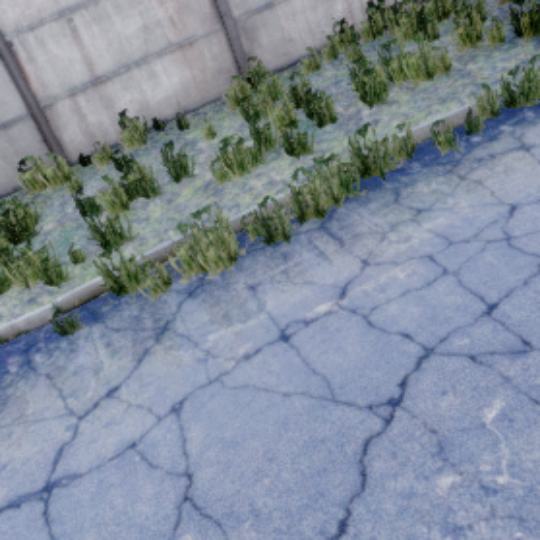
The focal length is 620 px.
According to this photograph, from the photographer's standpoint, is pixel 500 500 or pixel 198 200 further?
pixel 198 200

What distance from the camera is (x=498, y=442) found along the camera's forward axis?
126 inches

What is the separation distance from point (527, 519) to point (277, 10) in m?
7.46

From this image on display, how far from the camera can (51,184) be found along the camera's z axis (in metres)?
7.98

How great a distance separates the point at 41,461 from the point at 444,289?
2.84m

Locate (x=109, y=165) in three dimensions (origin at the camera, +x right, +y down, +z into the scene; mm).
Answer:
(-2180, -1424, 8059)

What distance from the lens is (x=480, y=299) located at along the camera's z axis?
13.2 feet

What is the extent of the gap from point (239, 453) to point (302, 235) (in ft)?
7.05

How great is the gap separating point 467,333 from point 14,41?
6647 mm

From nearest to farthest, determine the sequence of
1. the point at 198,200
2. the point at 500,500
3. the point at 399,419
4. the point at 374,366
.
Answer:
1. the point at 500,500
2. the point at 399,419
3. the point at 374,366
4. the point at 198,200

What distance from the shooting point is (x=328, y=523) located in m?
3.12

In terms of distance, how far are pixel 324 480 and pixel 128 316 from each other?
7.72ft

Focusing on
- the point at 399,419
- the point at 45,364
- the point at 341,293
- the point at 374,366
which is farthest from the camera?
the point at 45,364

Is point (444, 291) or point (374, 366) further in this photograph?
point (444, 291)

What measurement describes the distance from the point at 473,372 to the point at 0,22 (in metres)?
6.93

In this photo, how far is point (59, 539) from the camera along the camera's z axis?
137 inches

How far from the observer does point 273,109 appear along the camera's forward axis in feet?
22.7

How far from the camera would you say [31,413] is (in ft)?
14.5

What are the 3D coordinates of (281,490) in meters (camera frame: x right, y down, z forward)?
(0.04, 1.12, 3.33)

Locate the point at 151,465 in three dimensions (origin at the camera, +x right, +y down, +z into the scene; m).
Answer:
(-0.71, 1.13, 3.72)

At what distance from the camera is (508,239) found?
14.4 feet

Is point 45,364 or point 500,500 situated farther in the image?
point 45,364

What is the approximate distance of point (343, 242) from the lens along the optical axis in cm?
496
